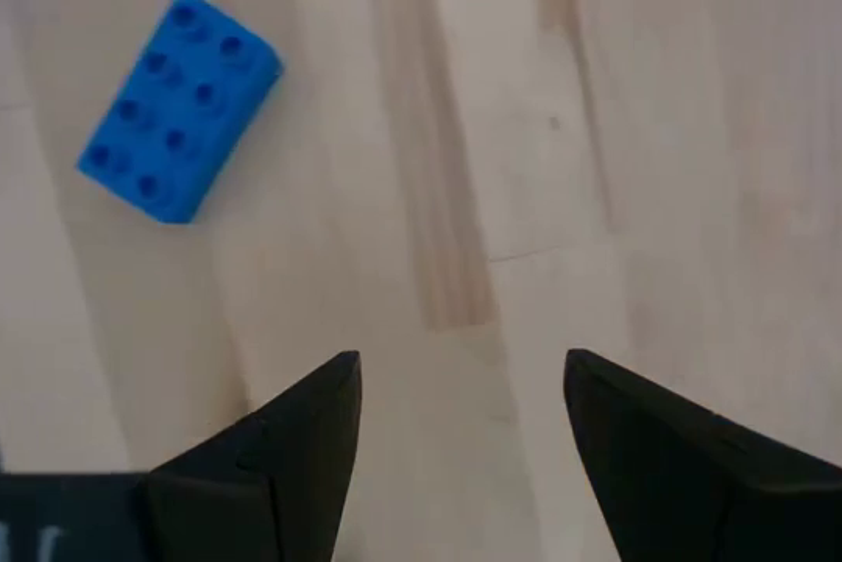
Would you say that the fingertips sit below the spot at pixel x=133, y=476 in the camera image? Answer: no
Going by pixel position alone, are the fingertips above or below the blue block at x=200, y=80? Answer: below
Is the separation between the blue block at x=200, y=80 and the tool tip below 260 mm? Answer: yes
